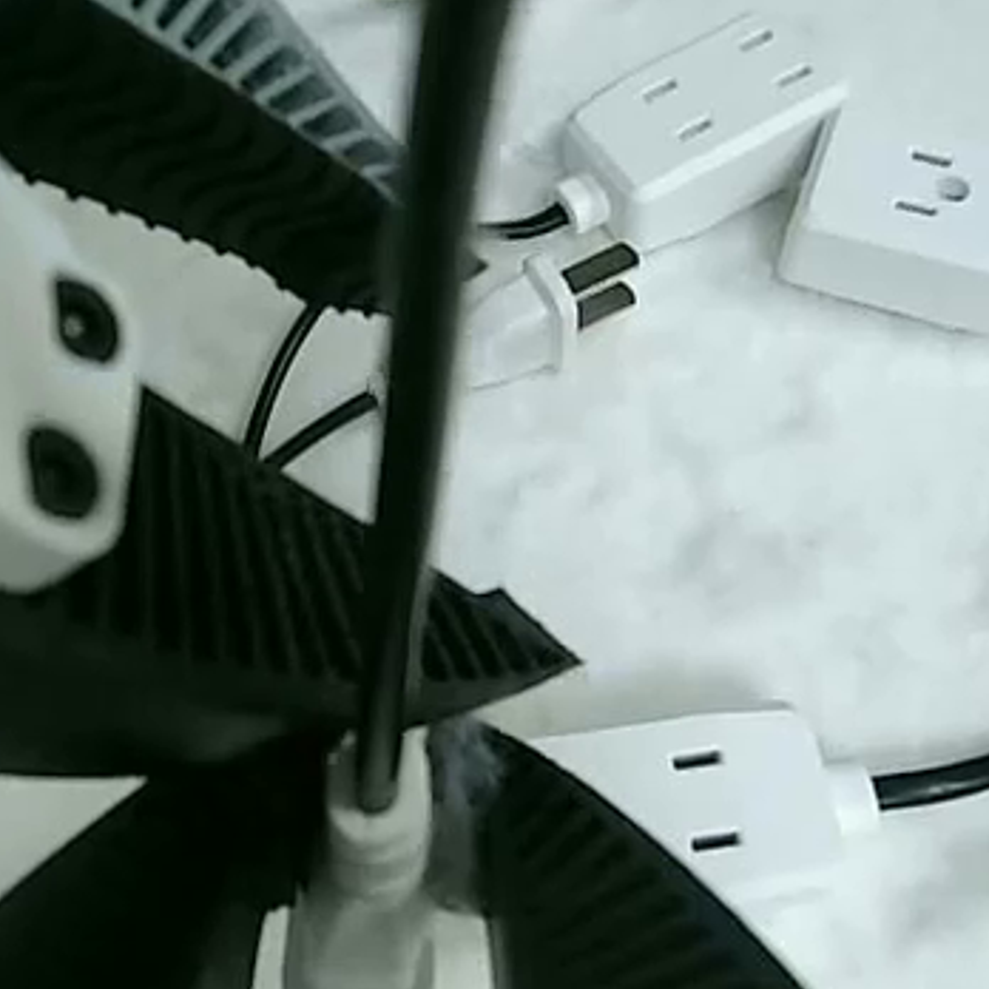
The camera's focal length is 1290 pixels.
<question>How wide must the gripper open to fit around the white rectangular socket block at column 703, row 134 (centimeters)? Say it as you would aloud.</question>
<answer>three centimetres</answer>
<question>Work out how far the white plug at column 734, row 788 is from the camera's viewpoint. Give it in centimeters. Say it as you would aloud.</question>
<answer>twenty centimetres</answer>
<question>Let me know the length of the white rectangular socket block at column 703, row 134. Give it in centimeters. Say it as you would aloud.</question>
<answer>five centimetres</answer>
